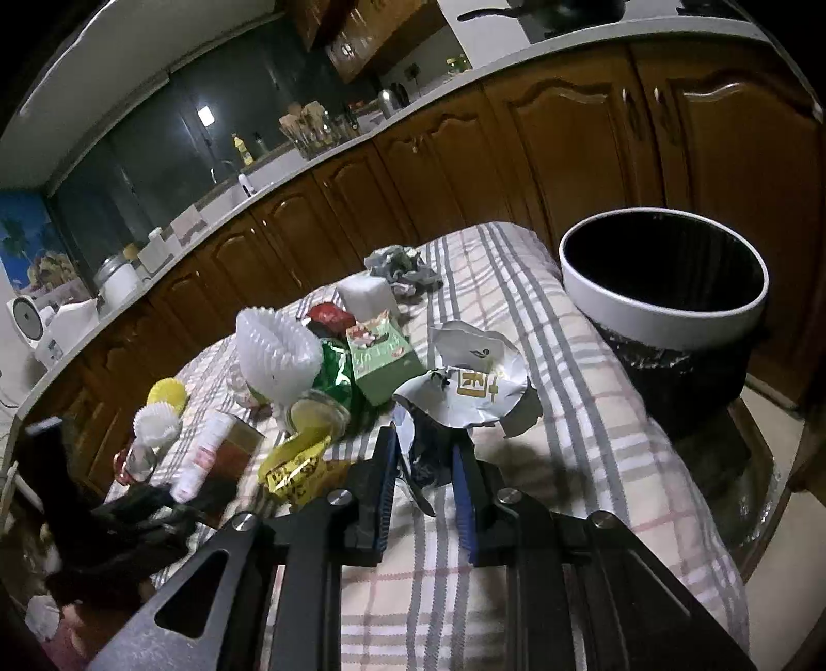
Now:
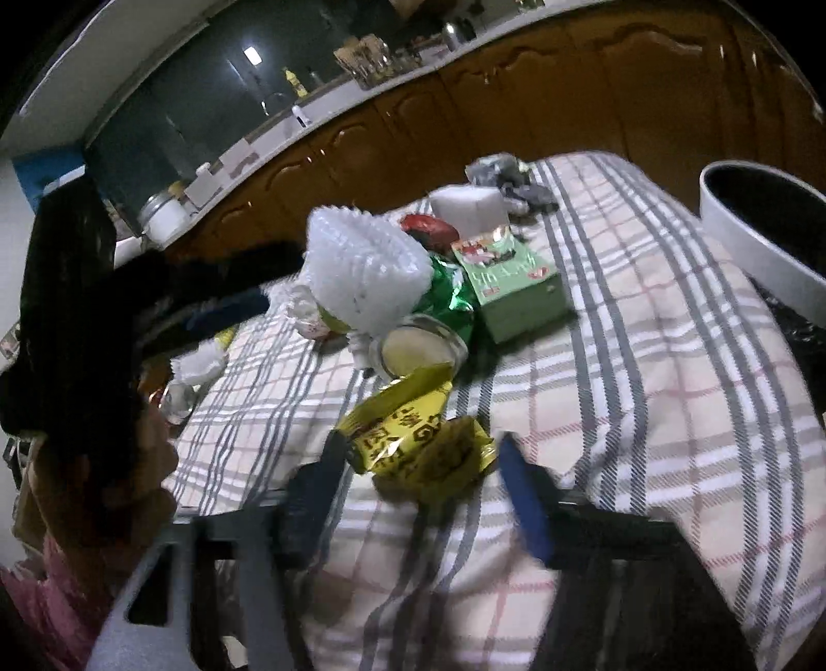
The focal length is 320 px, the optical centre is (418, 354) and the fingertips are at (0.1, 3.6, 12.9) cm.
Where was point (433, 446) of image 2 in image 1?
[315, 477]
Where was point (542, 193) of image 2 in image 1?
[427, 274]
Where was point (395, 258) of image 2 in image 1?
[294, 350]
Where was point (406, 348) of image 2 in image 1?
[305, 414]
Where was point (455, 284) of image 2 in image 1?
[340, 364]
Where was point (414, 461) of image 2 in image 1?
[302, 487]
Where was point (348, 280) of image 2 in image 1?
[262, 367]
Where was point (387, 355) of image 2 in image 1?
[294, 420]
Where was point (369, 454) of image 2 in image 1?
[275, 484]
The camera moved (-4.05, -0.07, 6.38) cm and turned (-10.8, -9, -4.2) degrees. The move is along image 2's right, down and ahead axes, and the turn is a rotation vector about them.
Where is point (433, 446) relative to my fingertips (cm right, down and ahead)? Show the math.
Same point in image 1: (315, 477)
Lens distortion: too large to triangulate
Depth ≈ 12.2 cm
Right of the camera ≈ 0.6 cm
Down from the camera ≈ 3.7 cm
Offset = (right, down, depth) − fingertips = (0.6, 3.7, 12.2) − (0.1, 3.6, 12.9) = (0.5, 0.1, -0.7) cm
Between the fingers? yes
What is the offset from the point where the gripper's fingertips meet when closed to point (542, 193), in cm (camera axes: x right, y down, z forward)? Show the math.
Same point in image 1: (427, 274)
Lens distortion: too large to triangulate
Depth ≈ 24.1 cm
Right of the camera ≈ 10.9 cm
Down from the camera ≈ -14.2 cm
Offset = (right, down, depth) − fingertips = (10.9, -14.2, 24.1) − (0.1, 3.6, 12.9) = (10.8, -17.8, 11.2) cm
Between the fingers? no
